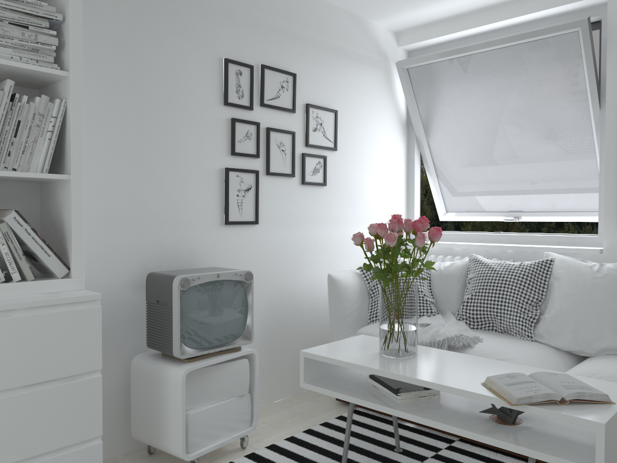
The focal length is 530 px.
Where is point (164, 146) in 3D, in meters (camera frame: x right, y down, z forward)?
(-0.70, -0.41, 2.60)

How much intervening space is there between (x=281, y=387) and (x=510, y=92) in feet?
7.92

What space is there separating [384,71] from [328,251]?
4.70ft

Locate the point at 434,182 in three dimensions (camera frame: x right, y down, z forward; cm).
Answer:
(100, -39, 426)

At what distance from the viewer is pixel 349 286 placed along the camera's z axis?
321 cm

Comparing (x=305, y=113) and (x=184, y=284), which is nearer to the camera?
(x=184, y=284)

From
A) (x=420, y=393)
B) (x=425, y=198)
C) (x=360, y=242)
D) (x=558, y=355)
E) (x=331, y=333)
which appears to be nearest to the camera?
(x=420, y=393)

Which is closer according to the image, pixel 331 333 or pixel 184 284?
pixel 184 284

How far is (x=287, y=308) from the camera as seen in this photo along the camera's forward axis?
10.6 feet

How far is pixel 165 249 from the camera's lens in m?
2.62

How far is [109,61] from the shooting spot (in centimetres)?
239

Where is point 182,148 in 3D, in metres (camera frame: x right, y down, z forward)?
(-0.63, -0.41, 2.67)

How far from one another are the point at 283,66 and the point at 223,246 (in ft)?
3.76

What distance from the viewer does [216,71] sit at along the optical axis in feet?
9.24

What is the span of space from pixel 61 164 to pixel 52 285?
18.1 inches

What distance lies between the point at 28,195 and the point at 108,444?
1.16 meters

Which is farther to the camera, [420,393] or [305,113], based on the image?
[305,113]

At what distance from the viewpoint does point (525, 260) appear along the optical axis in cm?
342

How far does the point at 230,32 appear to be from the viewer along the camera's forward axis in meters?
2.88

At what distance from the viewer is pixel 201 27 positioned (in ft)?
9.00

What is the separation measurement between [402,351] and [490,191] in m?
2.22

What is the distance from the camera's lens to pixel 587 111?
3.31 m

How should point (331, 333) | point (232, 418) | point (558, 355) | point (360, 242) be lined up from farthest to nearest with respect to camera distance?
point (331, 333)
point (558, 355)
point (232, 418)
point (360, 242)
